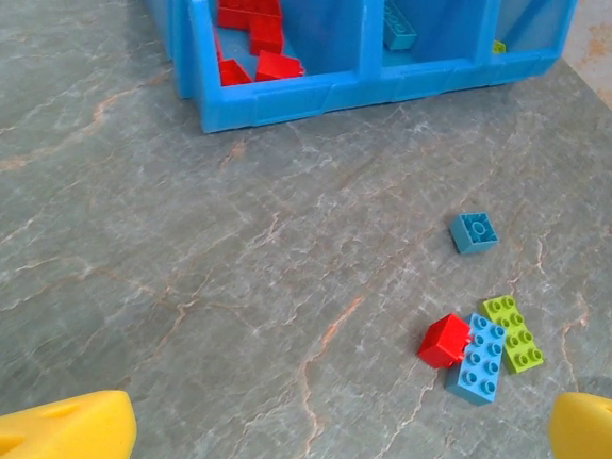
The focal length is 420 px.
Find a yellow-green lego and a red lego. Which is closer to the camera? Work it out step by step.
Yellow-green lego: pixel (522, 356), depth ~ 34.4 cm
Red lego: pixel (448, 335), depth ~ 30.8 cm
Compare the depths: 30.8 < 34.4
Closer: red lego
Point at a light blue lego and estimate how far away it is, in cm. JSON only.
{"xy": [472, 380], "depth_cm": 31.0}
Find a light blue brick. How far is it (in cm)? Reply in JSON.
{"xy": [398, 32], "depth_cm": 48.6}
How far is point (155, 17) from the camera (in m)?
0.381
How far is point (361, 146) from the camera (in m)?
0.415
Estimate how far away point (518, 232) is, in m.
0.429
